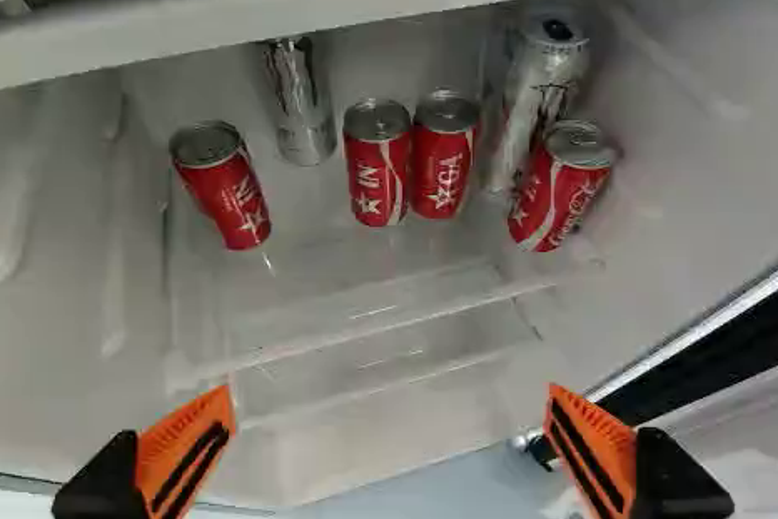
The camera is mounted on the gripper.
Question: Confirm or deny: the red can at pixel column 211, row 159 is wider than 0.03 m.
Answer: yes

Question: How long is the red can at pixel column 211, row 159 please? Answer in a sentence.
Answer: It's 0.107 m long.

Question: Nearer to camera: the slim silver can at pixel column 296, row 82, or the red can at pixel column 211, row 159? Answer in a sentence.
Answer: The red can is in front.

